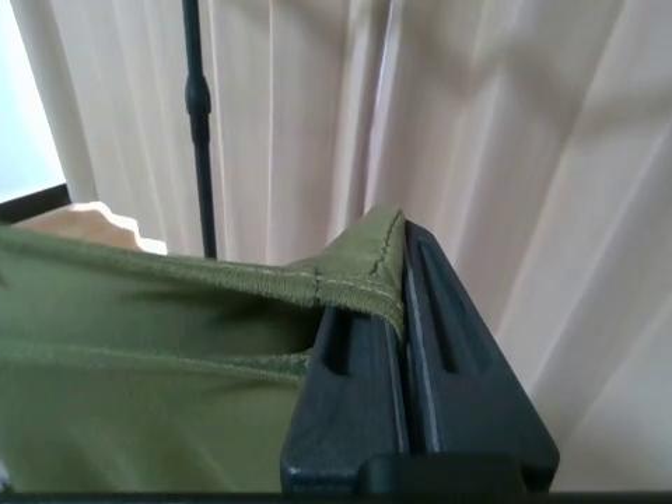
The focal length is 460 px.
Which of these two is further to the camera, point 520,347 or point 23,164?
point 23,164

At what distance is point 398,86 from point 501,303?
356 millimetres

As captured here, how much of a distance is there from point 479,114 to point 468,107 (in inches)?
0.66

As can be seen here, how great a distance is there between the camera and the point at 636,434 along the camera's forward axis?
643 mm

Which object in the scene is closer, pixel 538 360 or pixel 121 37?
pixel 538 360

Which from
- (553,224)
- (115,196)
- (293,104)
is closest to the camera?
(553,224)

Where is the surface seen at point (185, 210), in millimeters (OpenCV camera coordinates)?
(-370, -102, 1141)

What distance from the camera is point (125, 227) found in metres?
1.450

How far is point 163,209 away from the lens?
1.206 metres

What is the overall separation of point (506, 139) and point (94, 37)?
0.925 m

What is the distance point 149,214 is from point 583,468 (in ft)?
3.831

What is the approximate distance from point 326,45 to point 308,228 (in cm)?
35.2

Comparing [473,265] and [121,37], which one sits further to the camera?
[121,37]

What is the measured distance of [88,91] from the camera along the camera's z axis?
1.140 meters

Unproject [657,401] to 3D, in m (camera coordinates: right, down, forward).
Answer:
(0.438, 0.203, 0.598)

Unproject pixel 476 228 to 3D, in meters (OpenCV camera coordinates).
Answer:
(0.204, -0.033, 0.653)

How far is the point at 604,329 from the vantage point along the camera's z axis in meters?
0.601

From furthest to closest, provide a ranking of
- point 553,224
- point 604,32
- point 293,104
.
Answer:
point 293,104
point 553,224
point 604,32

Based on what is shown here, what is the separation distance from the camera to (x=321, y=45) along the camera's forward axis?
0.658m

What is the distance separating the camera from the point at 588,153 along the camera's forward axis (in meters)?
0.504

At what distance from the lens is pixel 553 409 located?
72.5 centimetres

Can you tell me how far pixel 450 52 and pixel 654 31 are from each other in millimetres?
214

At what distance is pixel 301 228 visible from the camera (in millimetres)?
912
